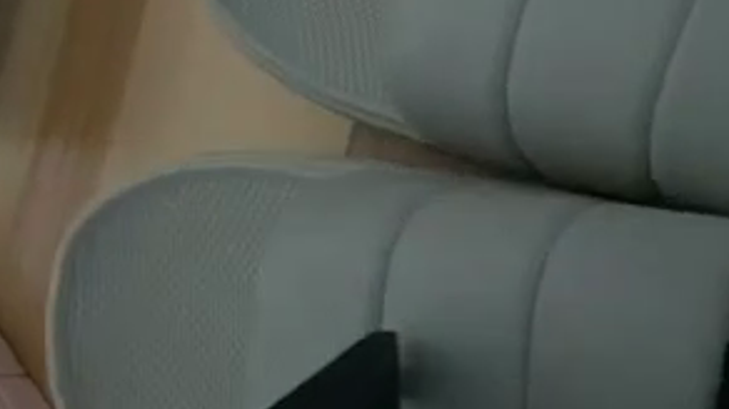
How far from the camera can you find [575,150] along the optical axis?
0.12 metres

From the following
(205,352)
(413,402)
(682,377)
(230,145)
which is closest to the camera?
(682,377)

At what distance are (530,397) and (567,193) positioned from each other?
3.7 cm

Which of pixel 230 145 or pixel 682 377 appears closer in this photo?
pixel 682 377

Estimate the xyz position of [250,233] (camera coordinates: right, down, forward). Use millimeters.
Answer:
(-21, 6, 161)

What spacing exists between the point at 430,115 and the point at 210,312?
2.43 inches

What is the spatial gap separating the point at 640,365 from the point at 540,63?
47 millimetres

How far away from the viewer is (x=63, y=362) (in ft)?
0.59

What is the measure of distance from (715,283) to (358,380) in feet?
0.15

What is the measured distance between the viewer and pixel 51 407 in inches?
10.39

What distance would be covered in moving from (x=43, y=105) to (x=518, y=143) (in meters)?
0.20

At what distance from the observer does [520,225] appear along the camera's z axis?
0.11 metres

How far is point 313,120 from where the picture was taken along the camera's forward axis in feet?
0.80

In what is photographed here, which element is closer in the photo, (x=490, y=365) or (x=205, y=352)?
(x=490, y=365)

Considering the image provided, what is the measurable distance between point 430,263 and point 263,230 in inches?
2.04

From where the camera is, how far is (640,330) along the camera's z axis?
0.10 m

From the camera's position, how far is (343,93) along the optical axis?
15.8 cm

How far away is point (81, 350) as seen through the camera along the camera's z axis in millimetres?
177

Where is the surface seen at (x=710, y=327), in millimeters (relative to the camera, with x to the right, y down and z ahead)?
(42, 15, 94)

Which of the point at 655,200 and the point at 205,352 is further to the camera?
the point at 205,352

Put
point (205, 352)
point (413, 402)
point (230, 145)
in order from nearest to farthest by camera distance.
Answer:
point (413, 402)
point (205, 352)
point (230, 145)

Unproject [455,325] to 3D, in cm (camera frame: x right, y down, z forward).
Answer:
(1.3, 1.7, 11.1)

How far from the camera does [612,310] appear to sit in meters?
0.10
